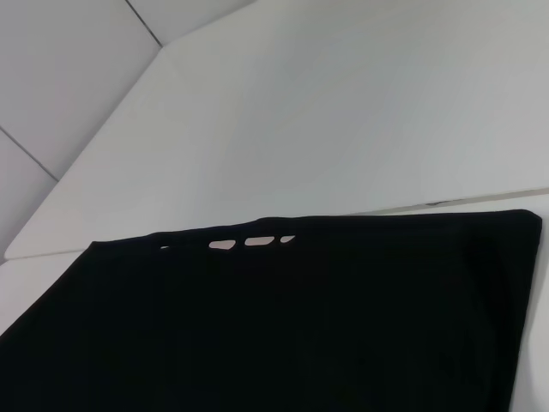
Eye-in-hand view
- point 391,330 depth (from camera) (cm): 33.5
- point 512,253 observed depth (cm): 32.7
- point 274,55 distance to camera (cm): 78.7
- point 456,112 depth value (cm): 45.8
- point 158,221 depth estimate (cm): 61.9
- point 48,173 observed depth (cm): 94.6
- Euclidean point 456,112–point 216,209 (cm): 26.2
